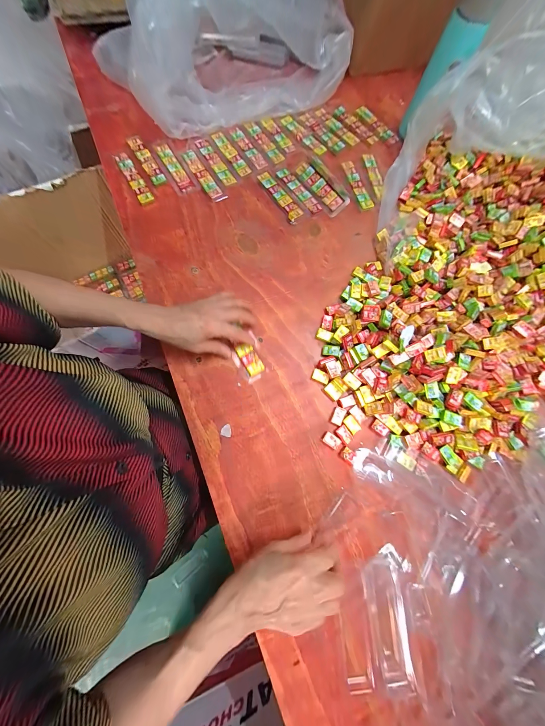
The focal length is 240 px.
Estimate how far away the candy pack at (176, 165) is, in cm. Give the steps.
Opposite edges: (157, 143), (189, 191)
True size ≈ 10.9 cm
Size in pixels = √((189 − 157)² + (191 − 143)²) = 58 px
Distance = focal length × true size / size in pixels = 240 × 10.9 / 58 = 45.1 cm
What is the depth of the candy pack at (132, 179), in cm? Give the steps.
Opposite edges: (118, 154), (150, 204)
True size ≈ 10.8 cm
Size in pixels = √((150 − 118)² + (204 − 154)²) = 59 px
Distance = focal length × true size / size in pixels = 240 × 10.8 / 59 = 43.9 cm
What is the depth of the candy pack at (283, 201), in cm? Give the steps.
Opposite edges: (263, 172), (298, 219)
True size ≈ 11.2 cm
Size in pixels = √((298 − 263)² + (219 − 172)²) = 59 px
Distance = focal length × true size / size in pixels = 240 × 11.2 / 59 = 45.6 cm
